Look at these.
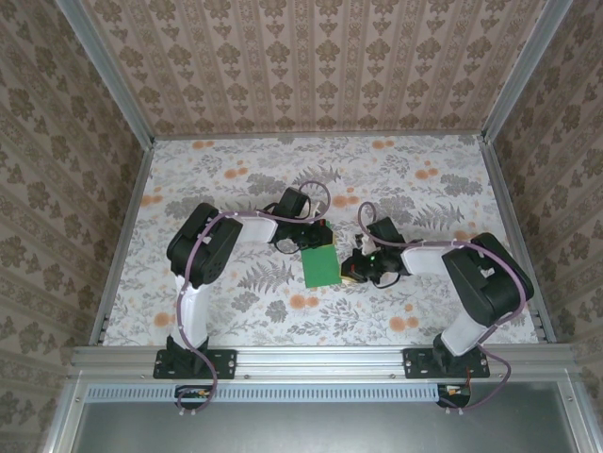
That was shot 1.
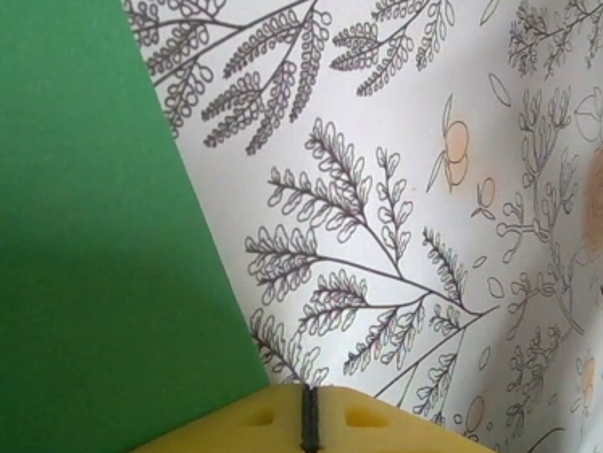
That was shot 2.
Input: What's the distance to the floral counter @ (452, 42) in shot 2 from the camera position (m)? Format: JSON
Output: {"answer_m": 0.121}
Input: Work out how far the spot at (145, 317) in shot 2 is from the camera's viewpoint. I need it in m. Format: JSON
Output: {"answer_m": 0.073}
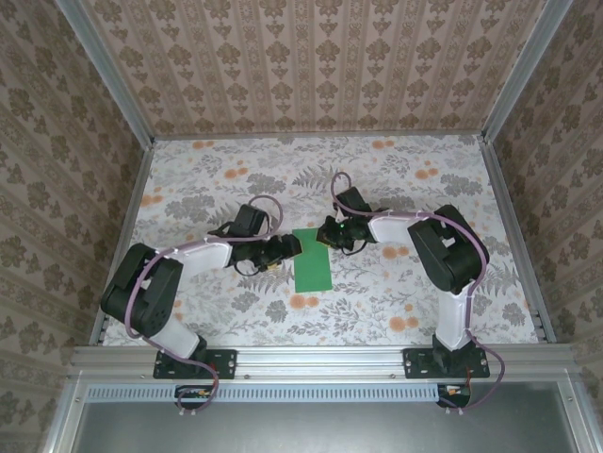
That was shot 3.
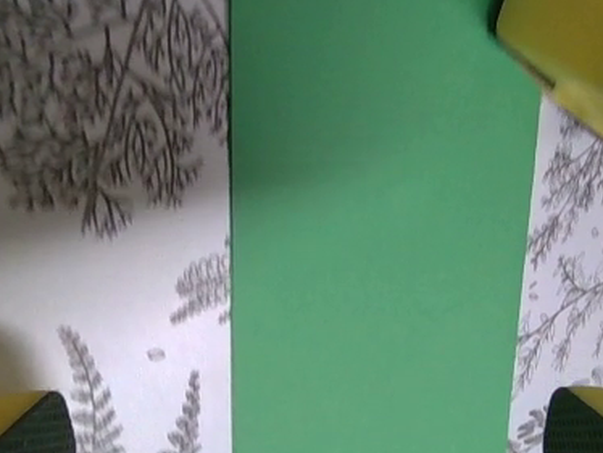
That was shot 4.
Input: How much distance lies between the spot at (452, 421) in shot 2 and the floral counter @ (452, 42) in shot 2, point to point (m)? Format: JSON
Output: {"answer_m": 0.084}
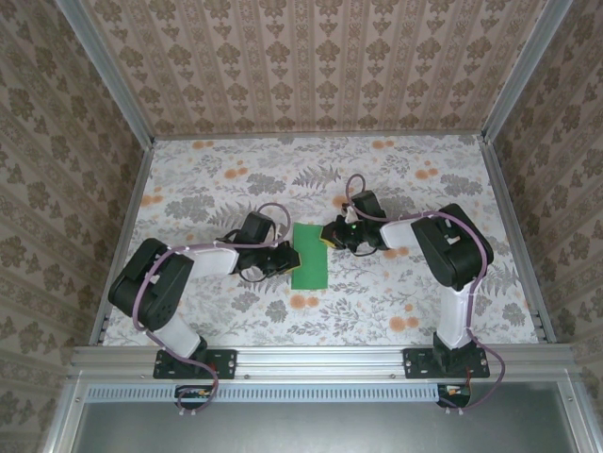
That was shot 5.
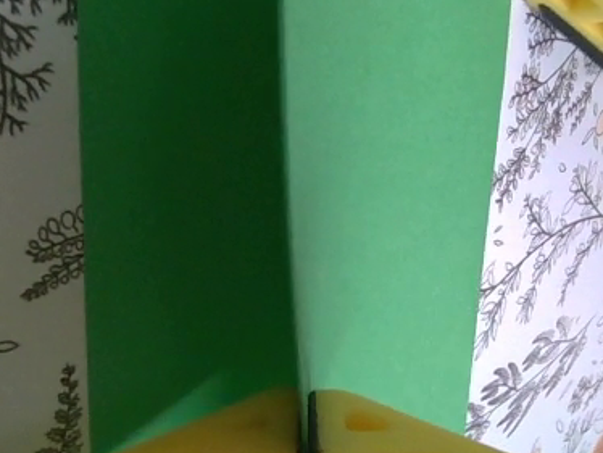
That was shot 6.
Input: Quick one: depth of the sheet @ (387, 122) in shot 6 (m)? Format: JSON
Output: {"answer_m": 0.113}
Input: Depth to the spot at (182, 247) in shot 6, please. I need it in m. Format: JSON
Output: {"answer_m": 0.091}
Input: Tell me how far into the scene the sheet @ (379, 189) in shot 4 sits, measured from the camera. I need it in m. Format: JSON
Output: {"answer_m": 0.136}
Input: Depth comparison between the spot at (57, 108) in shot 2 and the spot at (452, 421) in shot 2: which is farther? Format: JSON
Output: {"answer": "spot at (452, 421) in shot 2"}
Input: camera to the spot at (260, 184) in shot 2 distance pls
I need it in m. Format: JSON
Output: {"answer_m": 0.087}
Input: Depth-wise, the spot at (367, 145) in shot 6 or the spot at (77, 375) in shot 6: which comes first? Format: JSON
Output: {"answer": "spot at (77, 375) in shot 6"}
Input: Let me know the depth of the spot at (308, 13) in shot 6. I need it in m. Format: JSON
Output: {"answer_m": 0.092}
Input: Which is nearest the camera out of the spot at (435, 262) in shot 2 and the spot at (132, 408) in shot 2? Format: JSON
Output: {"answer": "spot at (132, 408) in shot 2"}
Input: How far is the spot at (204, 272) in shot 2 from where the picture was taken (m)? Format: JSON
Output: {"answer_m": 0.078}
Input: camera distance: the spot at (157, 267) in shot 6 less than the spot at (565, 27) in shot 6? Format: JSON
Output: {"answer": true}
